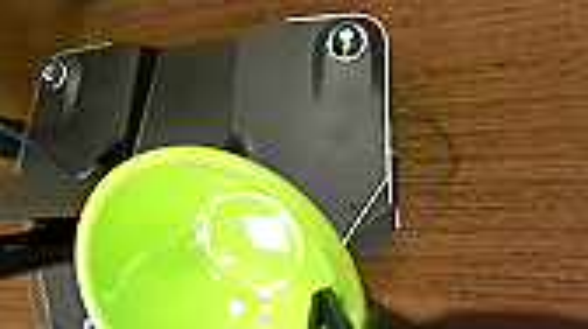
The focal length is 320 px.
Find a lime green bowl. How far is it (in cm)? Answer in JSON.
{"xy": [211, 250], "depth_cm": 17.2}
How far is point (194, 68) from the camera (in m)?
0.578
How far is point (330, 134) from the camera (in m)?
0.443
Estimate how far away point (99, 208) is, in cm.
12.7
